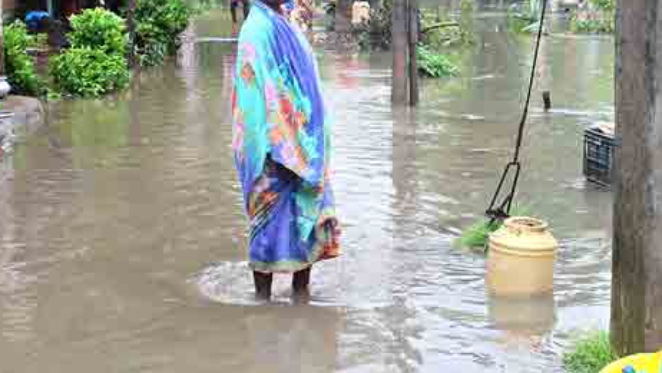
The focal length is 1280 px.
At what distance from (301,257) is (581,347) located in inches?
64.6

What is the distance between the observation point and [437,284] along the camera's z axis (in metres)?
7.21

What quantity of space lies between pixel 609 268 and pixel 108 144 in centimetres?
594

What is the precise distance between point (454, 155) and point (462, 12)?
82.2ft

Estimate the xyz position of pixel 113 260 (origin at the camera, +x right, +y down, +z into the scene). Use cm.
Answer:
(-128, 44, 776)

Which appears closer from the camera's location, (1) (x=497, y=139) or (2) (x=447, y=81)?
(1) (x=497, y=139)

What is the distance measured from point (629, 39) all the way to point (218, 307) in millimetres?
2735

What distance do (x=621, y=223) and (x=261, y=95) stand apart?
6.87 feet

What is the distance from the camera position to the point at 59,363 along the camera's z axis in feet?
19.3

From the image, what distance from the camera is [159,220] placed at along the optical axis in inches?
349

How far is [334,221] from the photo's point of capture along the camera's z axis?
6.75m

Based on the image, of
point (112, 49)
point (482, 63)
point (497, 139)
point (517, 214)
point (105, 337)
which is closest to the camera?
point (105, 337)

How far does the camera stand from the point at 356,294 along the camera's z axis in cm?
700

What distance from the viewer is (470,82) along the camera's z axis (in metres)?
18.2

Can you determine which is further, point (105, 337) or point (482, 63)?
point (482, 63)

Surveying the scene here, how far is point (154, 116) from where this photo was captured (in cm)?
1401

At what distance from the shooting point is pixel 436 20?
2472 cm

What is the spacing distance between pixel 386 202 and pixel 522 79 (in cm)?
958

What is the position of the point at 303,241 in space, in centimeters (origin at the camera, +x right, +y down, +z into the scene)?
(-14, 29, 667)

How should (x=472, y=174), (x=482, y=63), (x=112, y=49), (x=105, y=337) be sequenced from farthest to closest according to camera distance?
(x=482, y=63) > (x=112, y=49) > (x=472, y=174) > (x=105, y=337)

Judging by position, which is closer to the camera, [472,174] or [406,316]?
[406,316]

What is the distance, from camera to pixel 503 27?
30782 mm

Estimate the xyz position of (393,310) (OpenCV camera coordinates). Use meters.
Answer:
(0.33, 0.65, 6.70)
